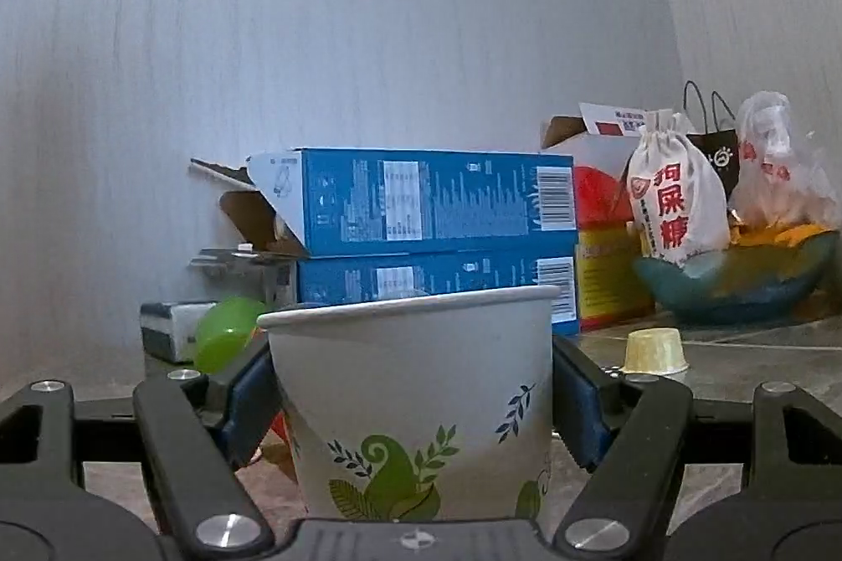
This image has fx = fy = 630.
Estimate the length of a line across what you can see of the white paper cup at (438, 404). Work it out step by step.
Actual size ≈ 5.5 cm
Edge pixels: (283, 409), (552, 402)
Apparent size = √((552 - 283)² + (409 - 402)²) = 269 px
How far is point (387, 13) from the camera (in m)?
0.93
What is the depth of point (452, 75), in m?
0.96
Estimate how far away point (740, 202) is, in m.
0.65
